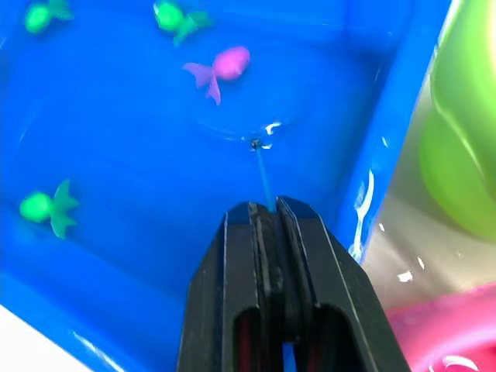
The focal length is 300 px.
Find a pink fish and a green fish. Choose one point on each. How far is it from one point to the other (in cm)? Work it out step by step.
Pink fish: pixel (225, 64), depth ~ 17.6 cm
Green fish: pixel (47, 208), depth ~ 16.8 cm
Difference in the image plane ~ 12.9 cm
Depth difference = 17.6 - 16.8 = 0.8 cm
Total distance = sqrt(difference in the image plane**2 + depth difference**2) = sqrt(12.9**2 + 0.8**2) = 12.9 cm
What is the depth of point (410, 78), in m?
0.096
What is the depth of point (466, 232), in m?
0.142
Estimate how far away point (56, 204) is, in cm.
17.1
